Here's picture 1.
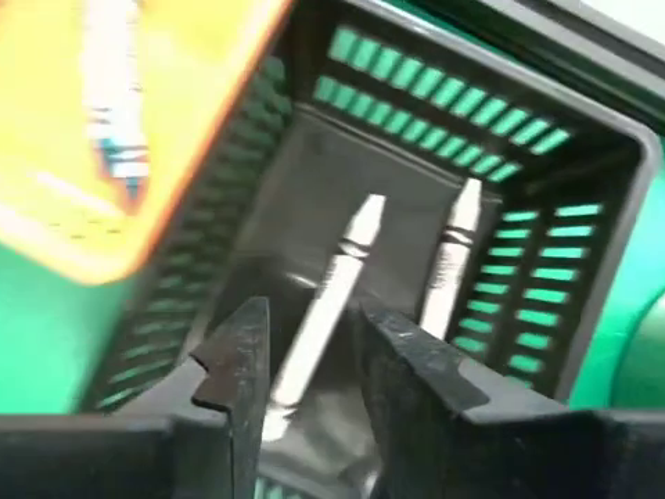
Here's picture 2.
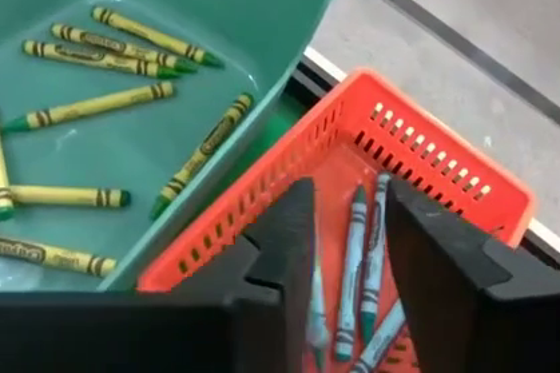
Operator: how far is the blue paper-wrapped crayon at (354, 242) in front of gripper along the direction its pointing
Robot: 10.1 cm
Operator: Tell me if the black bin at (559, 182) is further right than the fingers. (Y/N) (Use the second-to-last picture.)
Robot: Y
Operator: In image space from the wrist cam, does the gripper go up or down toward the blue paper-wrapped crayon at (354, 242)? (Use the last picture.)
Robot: Down
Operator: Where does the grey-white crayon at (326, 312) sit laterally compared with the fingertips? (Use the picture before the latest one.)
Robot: 0.6 cm to the right
